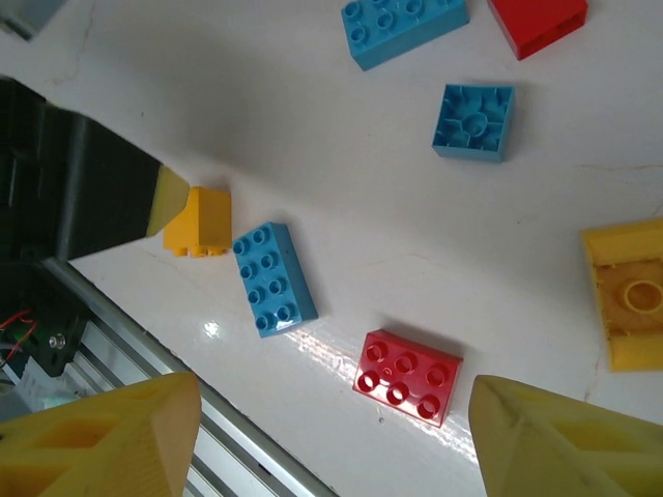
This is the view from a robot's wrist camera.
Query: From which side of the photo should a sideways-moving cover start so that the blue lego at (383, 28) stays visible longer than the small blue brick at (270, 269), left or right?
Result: left
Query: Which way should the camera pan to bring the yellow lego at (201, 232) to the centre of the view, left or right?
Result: left
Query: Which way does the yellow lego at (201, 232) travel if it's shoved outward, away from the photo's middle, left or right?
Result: left
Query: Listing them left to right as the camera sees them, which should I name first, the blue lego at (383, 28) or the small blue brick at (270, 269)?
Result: the small blue brick
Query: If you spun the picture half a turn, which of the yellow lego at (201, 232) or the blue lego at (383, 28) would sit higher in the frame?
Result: the yellow lego
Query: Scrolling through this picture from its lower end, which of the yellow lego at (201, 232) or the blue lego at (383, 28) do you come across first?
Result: the yellow lego
